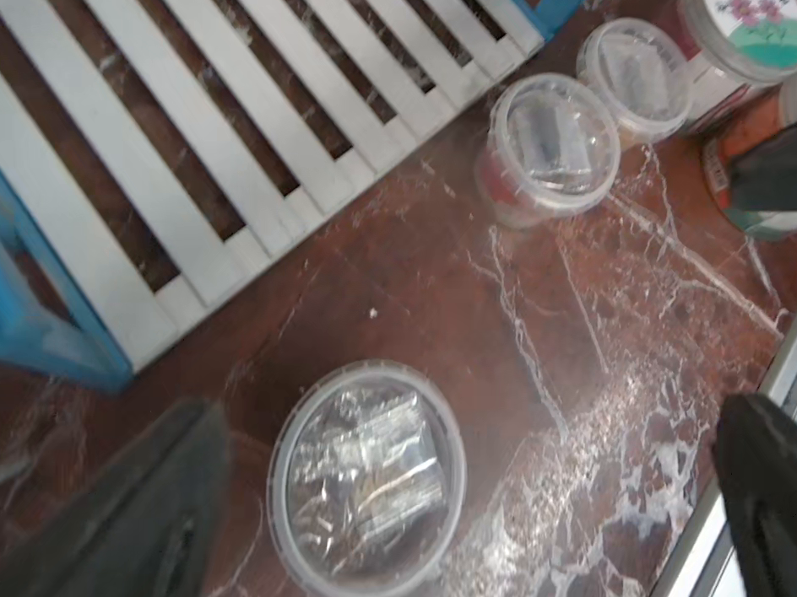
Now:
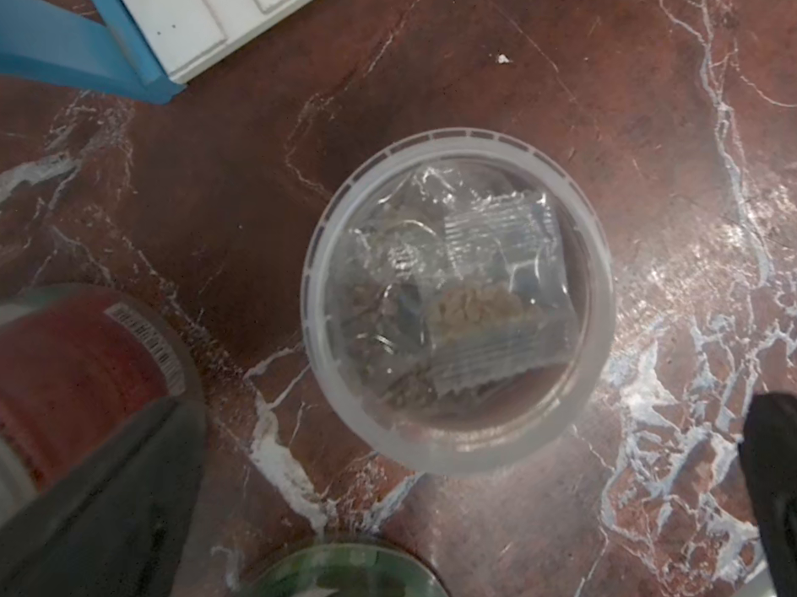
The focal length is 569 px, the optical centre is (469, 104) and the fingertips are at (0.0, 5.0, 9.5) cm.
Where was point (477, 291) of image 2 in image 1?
[381, 471]
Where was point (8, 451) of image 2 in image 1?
out of view
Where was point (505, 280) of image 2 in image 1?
[397, 458]
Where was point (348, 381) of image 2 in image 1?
[304, 555]
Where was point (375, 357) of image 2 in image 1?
[319, 534]
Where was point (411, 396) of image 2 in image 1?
[345, 557]
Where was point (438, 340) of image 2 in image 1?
[359, 511]
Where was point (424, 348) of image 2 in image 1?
[350, 520]
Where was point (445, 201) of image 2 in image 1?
[355, 412]
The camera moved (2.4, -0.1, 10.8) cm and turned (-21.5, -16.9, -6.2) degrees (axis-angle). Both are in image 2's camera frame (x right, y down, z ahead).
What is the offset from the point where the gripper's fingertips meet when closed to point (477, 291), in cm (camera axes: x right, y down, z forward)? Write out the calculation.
In image 1: (381, 471)
Lens distortion: small, but non-square pixels can throw off triangulation
Depth by eye ≈ 12.7 cm
Right of the camera ≈ 0.2 cm
Down from the camera ≈ 3.9 cm
Offset = (right, down, depth) - fingertips = (0.2, 3.9, 12.7) - (0.0, 5.0, 9.5) = (0.2, -1.1, 3.2) cm
Between the fingers? no
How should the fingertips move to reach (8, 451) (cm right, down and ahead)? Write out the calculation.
In image 1: out of view, so can't triangulate
Depth by eye ≈ 10.7 cm
Right of the camera ≈ -8.7 cm
Down from the camera ≈ 6.1 cm
Offset = (right, down, depth) - fingertips = (-8.7, 6.1, 10.7) - (0.0, 5.0, 9.5) = (-8.7, 1.1, 1.2) cm
Between the fingers? no
